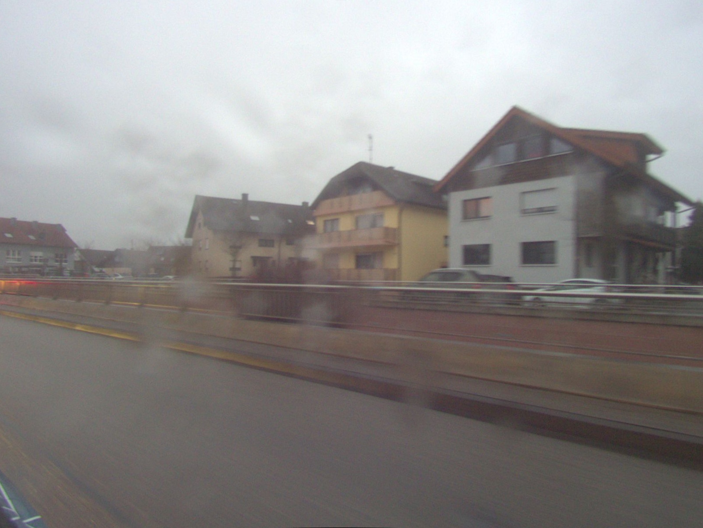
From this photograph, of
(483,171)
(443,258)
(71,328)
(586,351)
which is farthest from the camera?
(443,258)

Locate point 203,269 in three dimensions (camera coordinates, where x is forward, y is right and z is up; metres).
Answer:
(55.22, -18.75, -0.74)

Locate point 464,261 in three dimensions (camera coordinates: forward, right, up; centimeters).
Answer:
(2701, 693, 16)

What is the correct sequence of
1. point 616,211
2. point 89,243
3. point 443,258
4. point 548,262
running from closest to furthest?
point 616,211
point 548,262
point 443,258
point 89,243

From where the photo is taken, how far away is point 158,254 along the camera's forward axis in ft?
115

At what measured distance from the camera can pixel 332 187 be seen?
115 feet

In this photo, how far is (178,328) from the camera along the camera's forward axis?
949cm

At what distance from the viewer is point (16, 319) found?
45.7 feet

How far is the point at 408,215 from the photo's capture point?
103 ft

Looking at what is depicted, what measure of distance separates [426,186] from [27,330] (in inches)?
1141

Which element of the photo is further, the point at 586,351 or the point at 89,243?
the point at 89,243

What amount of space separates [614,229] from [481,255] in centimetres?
1258

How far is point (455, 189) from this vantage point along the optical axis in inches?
1076

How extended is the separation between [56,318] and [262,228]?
141 ft

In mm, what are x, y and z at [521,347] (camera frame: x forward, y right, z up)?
(13160, 5072, -2412)

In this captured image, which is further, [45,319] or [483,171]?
[483,171]

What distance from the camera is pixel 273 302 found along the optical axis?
27.0ft

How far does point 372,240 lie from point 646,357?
20539mm

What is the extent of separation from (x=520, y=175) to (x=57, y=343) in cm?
2271

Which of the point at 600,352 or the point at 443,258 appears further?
the point at 443,258

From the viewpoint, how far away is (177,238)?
30.4 meters

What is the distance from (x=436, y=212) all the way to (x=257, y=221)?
28472 millimetres

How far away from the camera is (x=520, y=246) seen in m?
24.3
